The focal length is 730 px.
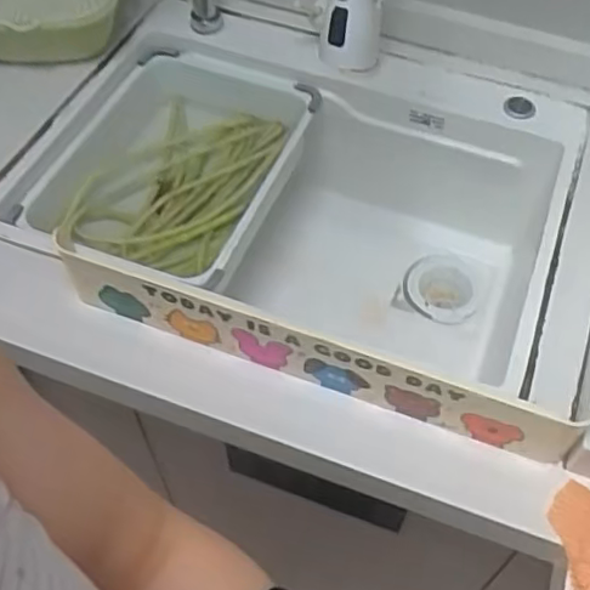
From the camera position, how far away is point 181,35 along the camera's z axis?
0.94 meters

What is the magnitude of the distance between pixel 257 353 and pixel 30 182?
349 mm

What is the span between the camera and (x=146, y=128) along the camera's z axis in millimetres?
948

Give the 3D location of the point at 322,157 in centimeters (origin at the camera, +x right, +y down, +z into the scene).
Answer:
(3.8, -18.9, 99.9)

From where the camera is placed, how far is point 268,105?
0.94 meters

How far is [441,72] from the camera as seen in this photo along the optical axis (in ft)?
2.98

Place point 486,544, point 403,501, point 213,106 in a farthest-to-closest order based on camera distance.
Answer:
1. point 213,106
2. point 486,544
3. point 403,501

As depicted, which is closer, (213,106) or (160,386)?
(160,386)

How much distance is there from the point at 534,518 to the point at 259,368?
10.59 inches

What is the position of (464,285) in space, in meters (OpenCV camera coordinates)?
(0.231, -0.012, 0.982)

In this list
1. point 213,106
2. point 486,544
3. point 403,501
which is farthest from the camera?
point 213,106

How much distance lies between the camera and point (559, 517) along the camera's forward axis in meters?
0.59

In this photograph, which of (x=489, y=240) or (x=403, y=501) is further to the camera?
(x=489, y=240)

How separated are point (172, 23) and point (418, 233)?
0.43 m

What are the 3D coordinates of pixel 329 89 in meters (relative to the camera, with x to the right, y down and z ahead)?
(0.044, -0.259, 0.911)

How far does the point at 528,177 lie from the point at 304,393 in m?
0.44

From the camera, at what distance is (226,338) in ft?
2.15

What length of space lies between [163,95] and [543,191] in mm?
512

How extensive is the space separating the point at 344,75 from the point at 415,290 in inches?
11.55

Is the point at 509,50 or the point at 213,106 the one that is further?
the point at 213,106

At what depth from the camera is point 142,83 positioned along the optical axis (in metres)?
0.95

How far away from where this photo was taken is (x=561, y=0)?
80.6cm

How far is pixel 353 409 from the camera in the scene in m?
0.66
